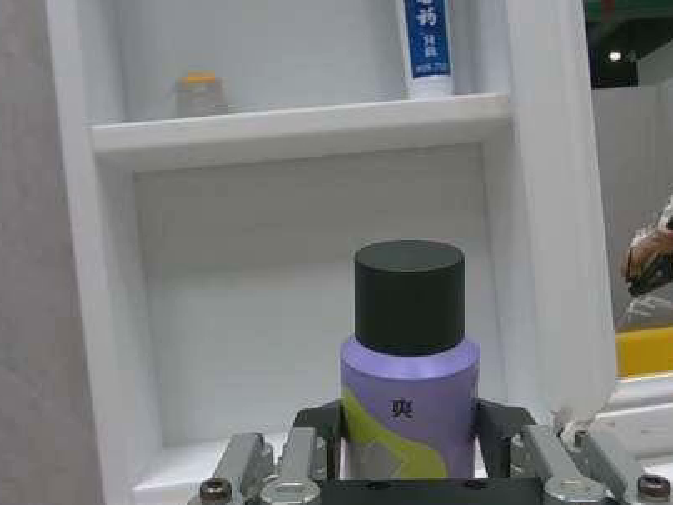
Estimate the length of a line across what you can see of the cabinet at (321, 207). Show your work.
Physical size ≈ 31.1 cm
Opposite edges: (72, 219), (599, 194)
Size in the image = √((599 - 72)² + (219 - 194)²) = 528 px
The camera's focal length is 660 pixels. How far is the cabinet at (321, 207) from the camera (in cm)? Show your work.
Depth = focal length · physical size / size in the image = 660 · 31.1 / 528 = 38.9 cm
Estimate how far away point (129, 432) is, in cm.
39.3
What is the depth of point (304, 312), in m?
0.49
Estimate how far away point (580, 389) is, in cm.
38.7
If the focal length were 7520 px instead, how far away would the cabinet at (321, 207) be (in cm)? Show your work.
Depth = focal length · physical size / size in the image = 7520 · 31.1 / 528 = 442.9 cm
